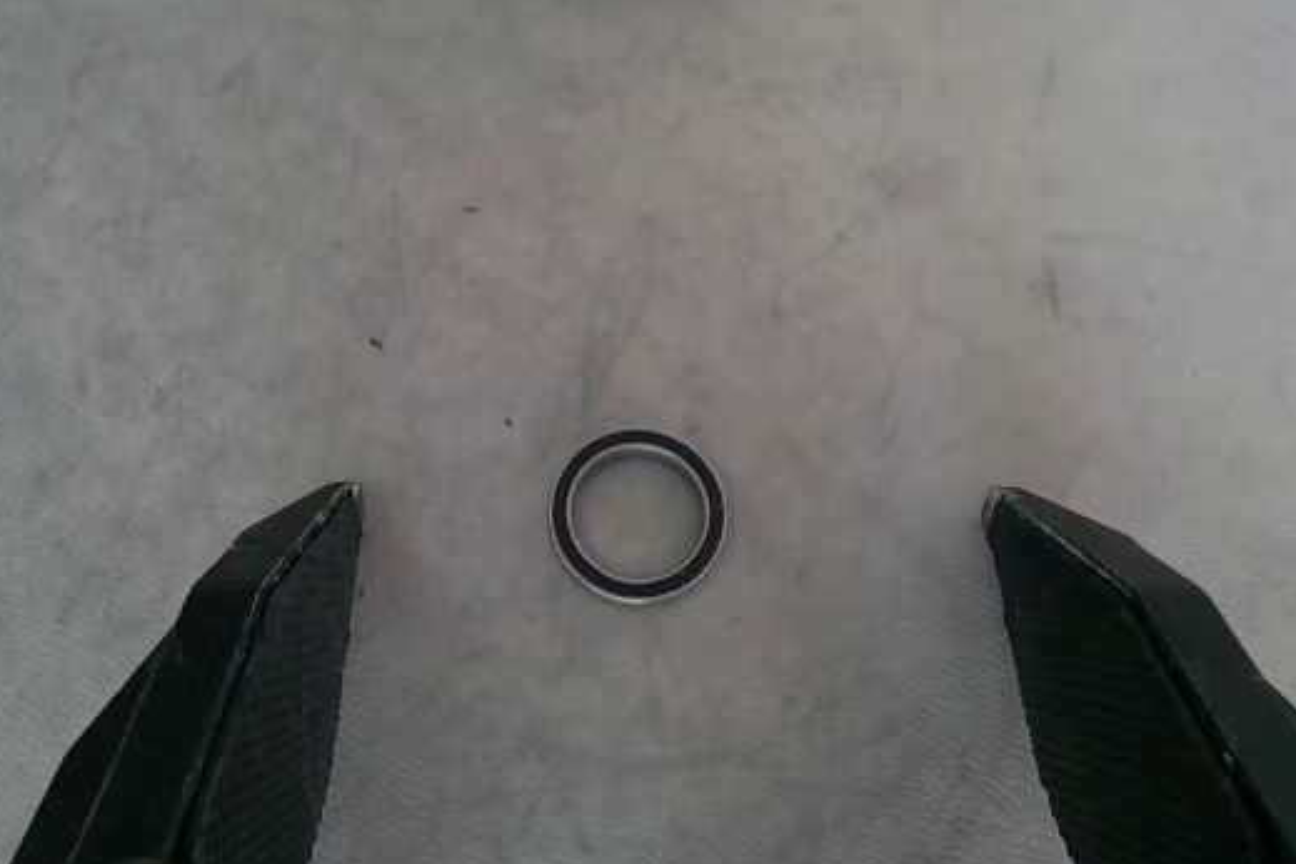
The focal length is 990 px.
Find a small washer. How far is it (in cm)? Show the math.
Location: (628, 445)
Edge pixels: (576, 454), (700, 578)
Size in the image = √((700 - 576)² + (578 - 454)²) = 175 px
Actual size ≈ 1.9 cm
Distance from the camera = focal length × actual size / size in the image = 990 × 1.9 / 175 = 10.7 cm
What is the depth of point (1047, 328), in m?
0.12
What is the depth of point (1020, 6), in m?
0.14
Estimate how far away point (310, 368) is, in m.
0.12
